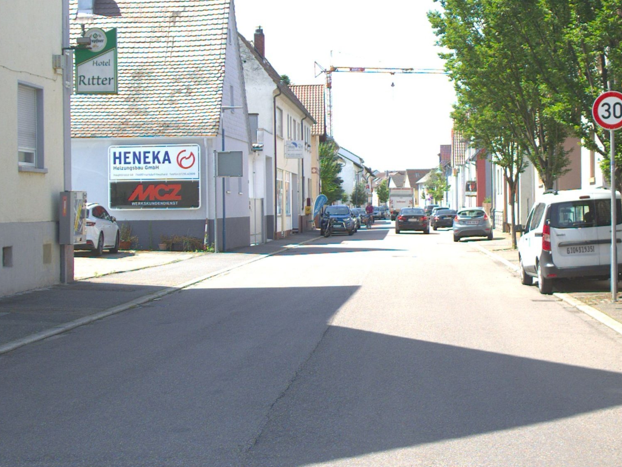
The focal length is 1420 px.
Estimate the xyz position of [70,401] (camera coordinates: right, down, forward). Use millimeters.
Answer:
(-1961, 1359, 11540)

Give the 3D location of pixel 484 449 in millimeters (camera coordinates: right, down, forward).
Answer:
(1111, 1373, 9113)

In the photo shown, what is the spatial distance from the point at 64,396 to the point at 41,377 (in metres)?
1.42

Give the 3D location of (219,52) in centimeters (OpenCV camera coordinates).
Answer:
(-317, -625, 4926)

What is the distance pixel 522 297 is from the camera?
2382 centimetres

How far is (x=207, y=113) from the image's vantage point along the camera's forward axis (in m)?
47.6

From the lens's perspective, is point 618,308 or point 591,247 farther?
point 591,247

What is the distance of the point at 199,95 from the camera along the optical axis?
48.3 m

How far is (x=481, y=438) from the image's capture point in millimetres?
9573

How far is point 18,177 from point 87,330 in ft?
20.5

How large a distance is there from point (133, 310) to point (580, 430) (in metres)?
13.1

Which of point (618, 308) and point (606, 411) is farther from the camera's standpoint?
point (618, 308)

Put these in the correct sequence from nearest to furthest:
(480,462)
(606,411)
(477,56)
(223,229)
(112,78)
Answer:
(480,462)
(606,411)
(112,78)
(477,56)
(223,229)

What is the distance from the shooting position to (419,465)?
8.54 meters

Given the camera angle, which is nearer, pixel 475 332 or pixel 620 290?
pixel 475 332

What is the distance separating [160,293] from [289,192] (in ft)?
140

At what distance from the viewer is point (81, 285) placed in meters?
26.9

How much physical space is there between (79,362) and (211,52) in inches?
1401

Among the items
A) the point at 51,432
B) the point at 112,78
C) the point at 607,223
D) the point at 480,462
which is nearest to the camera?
the point at 480,462

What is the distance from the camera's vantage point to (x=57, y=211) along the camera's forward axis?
26721 millimetres

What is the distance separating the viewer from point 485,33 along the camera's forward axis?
34.7 metres

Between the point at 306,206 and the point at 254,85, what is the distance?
26661 mm

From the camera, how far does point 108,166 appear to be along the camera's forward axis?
4752 centimetres
